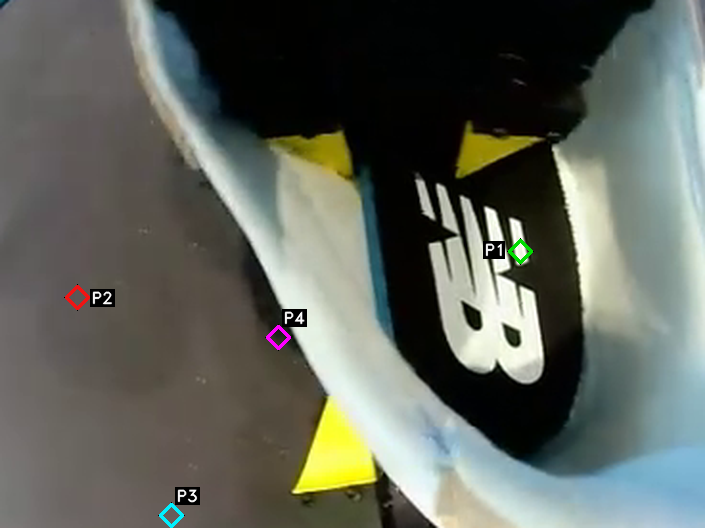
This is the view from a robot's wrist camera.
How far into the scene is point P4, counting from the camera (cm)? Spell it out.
thirteen centimetres
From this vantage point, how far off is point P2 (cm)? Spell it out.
fourteen centimetres
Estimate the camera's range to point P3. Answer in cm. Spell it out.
thirteen centimetres
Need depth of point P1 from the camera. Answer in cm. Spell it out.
eleven centimetres
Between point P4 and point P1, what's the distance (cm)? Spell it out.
eight centimetres
